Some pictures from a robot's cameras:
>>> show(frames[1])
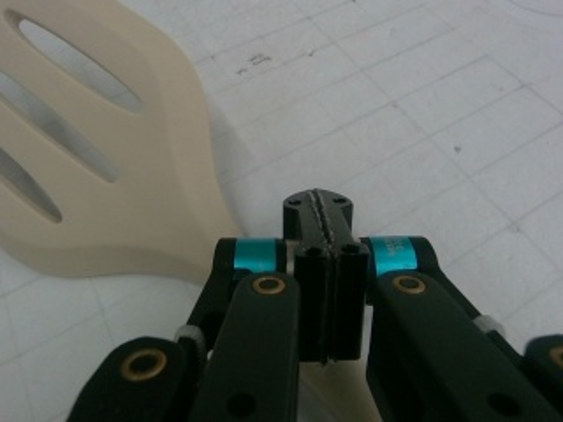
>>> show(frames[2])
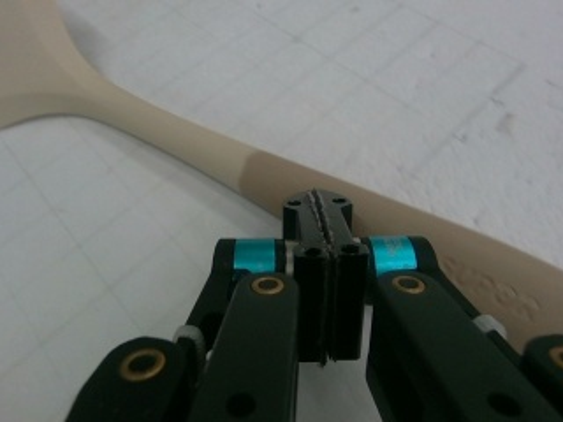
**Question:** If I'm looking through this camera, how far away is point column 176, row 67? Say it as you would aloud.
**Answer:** Six inches.

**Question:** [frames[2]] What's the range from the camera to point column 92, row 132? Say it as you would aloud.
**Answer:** Six inches.

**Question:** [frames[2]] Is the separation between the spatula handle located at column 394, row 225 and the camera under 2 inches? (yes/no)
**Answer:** No.

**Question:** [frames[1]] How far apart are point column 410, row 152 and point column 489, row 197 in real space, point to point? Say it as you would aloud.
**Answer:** One inch.

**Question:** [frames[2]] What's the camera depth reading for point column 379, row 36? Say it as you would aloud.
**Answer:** Six inches.

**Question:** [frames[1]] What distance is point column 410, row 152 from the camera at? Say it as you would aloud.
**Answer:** Five inches.

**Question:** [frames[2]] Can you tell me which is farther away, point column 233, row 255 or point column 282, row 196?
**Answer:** Point column 282, row 196.

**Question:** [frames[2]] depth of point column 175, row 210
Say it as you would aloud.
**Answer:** Five inches.

